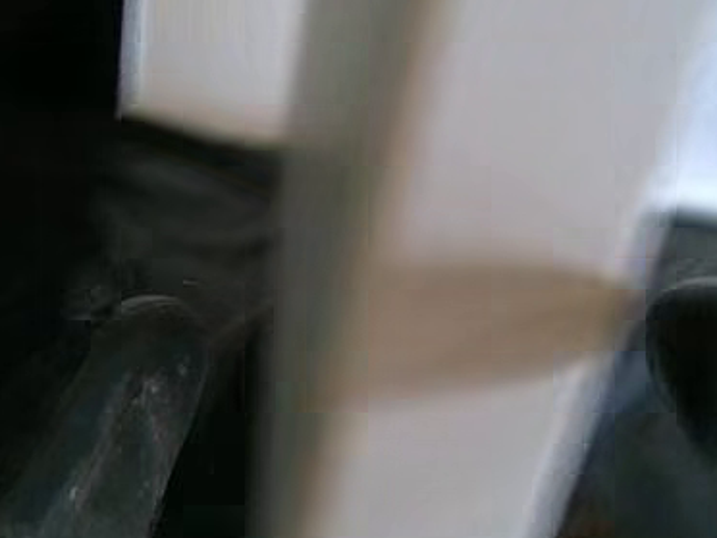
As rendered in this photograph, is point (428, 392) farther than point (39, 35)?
No

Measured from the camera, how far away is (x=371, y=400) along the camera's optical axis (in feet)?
0.305

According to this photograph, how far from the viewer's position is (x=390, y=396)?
9.3 cm

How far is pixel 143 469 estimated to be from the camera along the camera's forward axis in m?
0.082

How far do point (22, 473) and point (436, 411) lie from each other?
48 mm

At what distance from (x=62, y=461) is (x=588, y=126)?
0.191 ft

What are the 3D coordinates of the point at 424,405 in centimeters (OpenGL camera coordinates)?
(0.8, -1.6, -9.4)

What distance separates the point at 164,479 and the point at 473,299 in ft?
0.141

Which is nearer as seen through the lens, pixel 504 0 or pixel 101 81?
pixel 504 0

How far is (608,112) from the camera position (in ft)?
0.255

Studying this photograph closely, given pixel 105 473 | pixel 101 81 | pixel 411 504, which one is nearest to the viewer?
pixel 105 473

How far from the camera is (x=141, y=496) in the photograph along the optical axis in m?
0.083

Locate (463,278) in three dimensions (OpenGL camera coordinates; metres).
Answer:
(0.012, -0.001, -0.088)

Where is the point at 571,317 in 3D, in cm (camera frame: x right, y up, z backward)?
(2.3, -0.5, -8.6)

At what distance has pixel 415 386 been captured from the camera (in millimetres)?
93

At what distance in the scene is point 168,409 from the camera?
86 mm

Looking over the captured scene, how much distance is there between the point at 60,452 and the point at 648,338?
0.070 meters

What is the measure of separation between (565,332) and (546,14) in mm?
34

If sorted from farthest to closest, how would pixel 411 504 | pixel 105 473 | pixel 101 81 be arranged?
1. pixel 101 81
2. pixel 411 504
3. pixel 105 473

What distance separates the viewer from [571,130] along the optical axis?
0.259 ft

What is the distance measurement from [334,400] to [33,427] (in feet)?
0.119

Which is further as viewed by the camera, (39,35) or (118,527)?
(39,35)

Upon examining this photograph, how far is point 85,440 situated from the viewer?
6.8 centimetres
